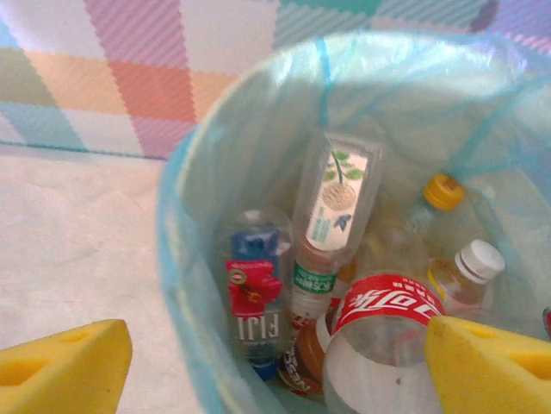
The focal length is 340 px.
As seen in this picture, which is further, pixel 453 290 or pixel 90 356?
pixel 453 290

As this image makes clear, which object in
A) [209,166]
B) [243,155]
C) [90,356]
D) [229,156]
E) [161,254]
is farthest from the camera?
[243,155]

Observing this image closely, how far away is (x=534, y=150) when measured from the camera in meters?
0.230

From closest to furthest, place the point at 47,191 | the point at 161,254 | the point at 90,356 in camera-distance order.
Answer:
1. the point at 90,356
2. the point at 161,254
3. the point at 47,191

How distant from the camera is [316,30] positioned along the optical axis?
1.041 ft

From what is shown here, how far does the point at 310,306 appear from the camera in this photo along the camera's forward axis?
0.292 metres

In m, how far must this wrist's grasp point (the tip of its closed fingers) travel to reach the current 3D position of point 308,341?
0.200

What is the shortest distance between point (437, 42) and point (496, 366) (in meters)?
0.217

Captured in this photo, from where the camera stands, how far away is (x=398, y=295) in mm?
177

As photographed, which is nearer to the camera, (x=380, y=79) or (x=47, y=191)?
(x=380, y=79)

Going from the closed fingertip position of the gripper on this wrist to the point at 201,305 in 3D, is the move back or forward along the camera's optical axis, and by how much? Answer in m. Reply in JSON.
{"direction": "forward", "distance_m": 0.047}

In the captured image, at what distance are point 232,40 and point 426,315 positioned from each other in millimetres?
297

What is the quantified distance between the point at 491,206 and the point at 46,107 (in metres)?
0.512

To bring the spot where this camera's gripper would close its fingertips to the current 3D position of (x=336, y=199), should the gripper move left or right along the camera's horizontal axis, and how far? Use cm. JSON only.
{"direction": "right", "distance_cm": 4.6}

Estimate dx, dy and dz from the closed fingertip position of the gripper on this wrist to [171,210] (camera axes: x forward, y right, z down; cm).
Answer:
(5.5, -4.5, -3.4)

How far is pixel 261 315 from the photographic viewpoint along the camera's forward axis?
258 mm

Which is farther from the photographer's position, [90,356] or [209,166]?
[209,166]

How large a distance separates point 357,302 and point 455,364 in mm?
106

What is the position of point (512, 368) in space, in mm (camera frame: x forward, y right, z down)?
(63, 45, 30)

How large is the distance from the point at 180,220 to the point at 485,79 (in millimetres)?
220

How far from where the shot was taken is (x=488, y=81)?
0.226 metres

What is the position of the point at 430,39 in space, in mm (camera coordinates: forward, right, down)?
(219, 104, -110)

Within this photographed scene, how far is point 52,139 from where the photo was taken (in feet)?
1.615

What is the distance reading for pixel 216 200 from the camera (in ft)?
0.727

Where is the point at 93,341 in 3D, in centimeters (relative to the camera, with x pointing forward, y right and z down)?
(7.7, -4.1, 3.0)

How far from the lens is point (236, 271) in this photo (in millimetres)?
239

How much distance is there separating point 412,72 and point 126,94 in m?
0.324
